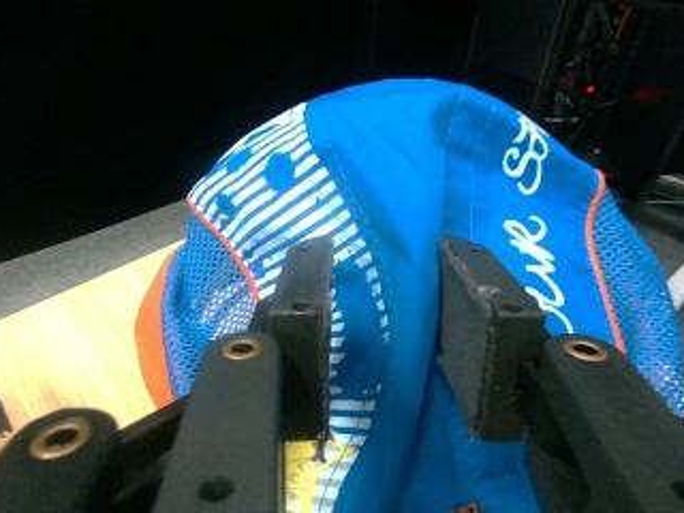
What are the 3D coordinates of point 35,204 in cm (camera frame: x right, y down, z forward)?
(-74.8, -12.8, 111.6)

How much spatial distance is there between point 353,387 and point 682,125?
1.563 m

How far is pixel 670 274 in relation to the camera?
4.726 ft

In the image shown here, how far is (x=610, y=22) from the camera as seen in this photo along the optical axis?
5.425 feet

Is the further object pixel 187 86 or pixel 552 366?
pixel 187 86

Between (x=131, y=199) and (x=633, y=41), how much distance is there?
1.776 m

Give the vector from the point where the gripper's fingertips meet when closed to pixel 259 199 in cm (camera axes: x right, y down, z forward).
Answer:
(-3.2, -2.5, 2.2)

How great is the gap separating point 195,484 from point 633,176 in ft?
5.958

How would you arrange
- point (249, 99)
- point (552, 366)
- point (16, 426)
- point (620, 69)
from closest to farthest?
point (552, 366) → point (16, 426) → point (249, 99) → point (620, 69)

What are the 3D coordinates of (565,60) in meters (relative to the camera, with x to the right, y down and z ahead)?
(0.823, -0.722, 1.710)

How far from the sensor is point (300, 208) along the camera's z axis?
0.417 feet

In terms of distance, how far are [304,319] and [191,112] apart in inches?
51.04

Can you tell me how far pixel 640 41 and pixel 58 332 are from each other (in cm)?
196.6

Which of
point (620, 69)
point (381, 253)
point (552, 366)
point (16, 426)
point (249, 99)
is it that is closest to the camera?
point (552, 366)

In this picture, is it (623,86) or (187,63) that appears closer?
(187,63)

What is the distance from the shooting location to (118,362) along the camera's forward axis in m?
0.389

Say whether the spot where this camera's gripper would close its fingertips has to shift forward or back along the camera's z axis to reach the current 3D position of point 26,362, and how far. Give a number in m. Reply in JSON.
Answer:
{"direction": "forward", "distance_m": 0.273}

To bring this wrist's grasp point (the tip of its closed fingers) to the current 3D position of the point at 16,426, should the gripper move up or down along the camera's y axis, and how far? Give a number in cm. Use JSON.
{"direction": "down", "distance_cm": 11.9}

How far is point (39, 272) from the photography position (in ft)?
4.073

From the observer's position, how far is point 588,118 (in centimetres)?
178.2

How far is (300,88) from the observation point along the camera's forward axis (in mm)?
1418

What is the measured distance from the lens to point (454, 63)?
1332 millimetres

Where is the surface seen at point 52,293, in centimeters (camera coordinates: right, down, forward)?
(-75.6, 9.8, 119.5)

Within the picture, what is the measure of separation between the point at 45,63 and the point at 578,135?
1760 millimetres

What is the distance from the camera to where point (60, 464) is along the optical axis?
0.167ft

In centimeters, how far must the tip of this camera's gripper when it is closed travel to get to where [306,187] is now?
3.7

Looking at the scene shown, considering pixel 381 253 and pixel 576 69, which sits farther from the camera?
pixel 576 69
